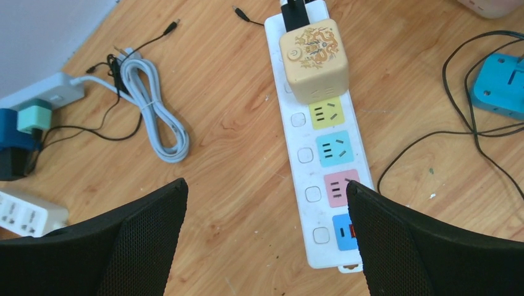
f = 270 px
**gripper aperture needed for the tan plug? Reply in plain English.**
The tan plug measures 2.2 inches across.

**camera to the white plastic power strip @ <328, 161> distance pls
Reply in plain English.**
The estimated depth of the white plastic power strip @ <328, 161> from the camera is 11.0 inches.

**The white plastic power strip @ <328, 161> is how far from the tan plug @ <311, 47>? Reply in plain English.**
From the tan plug @ <311, 47> to the white plastic power strip @ <328, 161> it is 4.5 inches.

